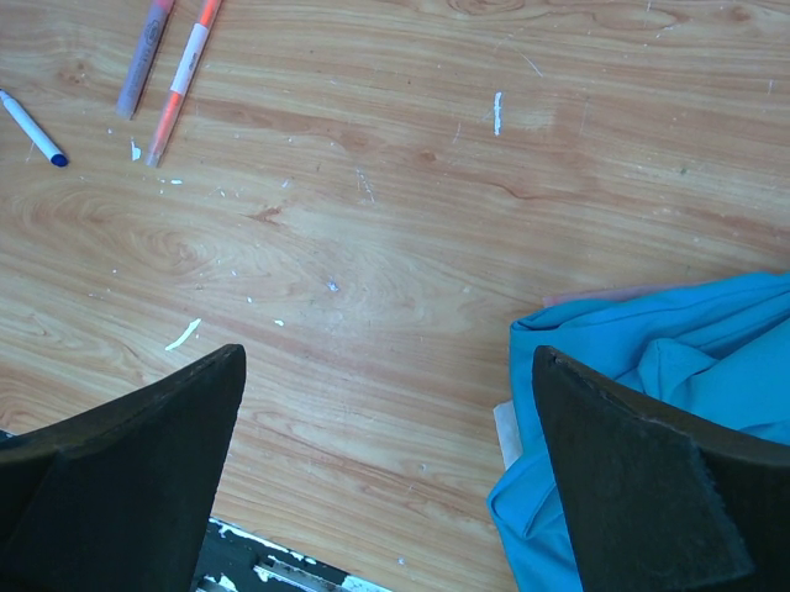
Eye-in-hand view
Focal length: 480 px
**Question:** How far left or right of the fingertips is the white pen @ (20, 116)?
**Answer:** Looks like 27.3 cm to the left.

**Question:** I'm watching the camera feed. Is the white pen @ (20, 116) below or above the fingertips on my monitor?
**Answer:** The white pen @ (20, 116) appears above the fingertips in the picture.

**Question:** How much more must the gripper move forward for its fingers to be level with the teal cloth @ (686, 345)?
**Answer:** 4.4 cm ahead.

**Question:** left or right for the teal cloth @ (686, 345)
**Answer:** Hmm, right.

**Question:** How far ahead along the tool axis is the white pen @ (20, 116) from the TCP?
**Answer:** About 25.1 cm, forward only.

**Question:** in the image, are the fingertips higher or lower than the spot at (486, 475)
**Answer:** The fingertips are higher in the image.

